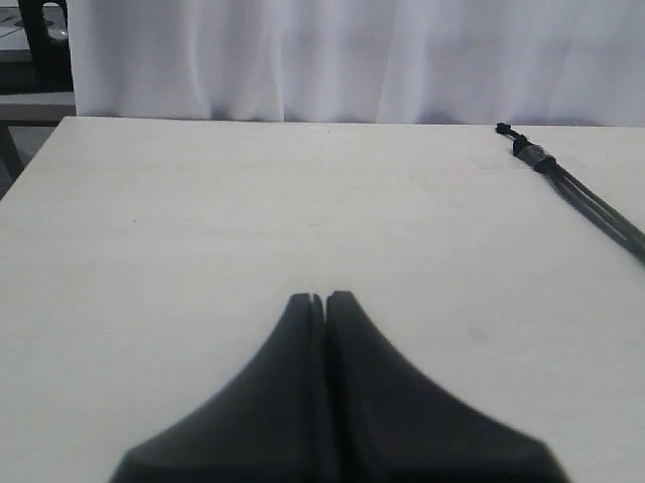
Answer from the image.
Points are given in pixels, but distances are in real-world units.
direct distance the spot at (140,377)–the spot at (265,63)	404 mm
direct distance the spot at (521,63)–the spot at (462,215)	266 mm
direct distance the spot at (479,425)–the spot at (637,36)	728 mm
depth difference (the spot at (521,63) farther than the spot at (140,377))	321 mm
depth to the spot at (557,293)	412 mm
